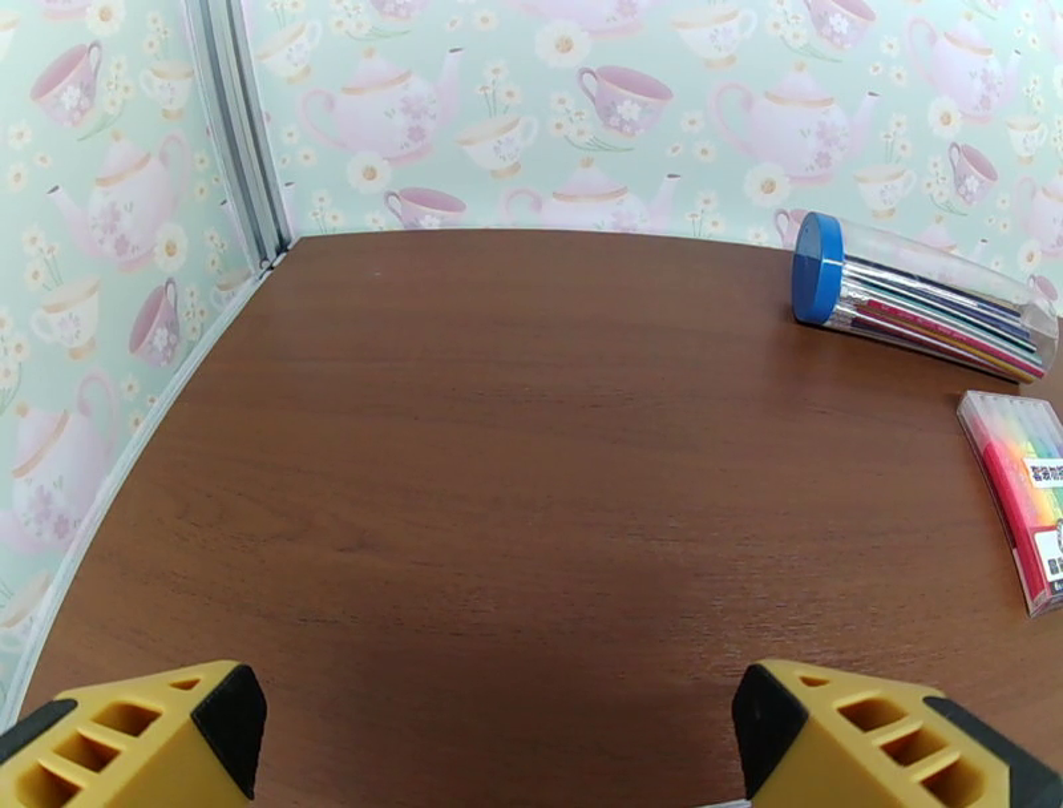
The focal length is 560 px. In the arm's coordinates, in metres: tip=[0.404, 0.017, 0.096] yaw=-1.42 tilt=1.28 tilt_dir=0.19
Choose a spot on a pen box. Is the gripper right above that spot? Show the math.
Pen box: pixel (865, 282)
Spot straight below the gripper: (546, 767)
Offset right in the picture ≈ 0.190 m
Offset up in the picture ≈ 0.197 m
Picture right, in the arm's axes = (cos(yaw), sin(yaw)) = (cos(-1.42), sin(-1.42)) = (0.150, -0.989)
Picture up, in the arm's axes = (-sin(yaw), cos(yaw)) = (0.989, 0.150)
Move = offset right × picture right + offset up × picture up = 0.190 × (0.150, -0.989) + 0.197 × (0.989, 0.150) = (0.223, -0.158) m
Target = tip + move = (0.404, 0.017) + (0.223, -0.158) = (0.627, -0.141) m
Distance to move = √(0.223² + (-0.158)²) = 0.273 m
Lined up (within 0.02 m)? 0.273 ≥ 0.02, so no
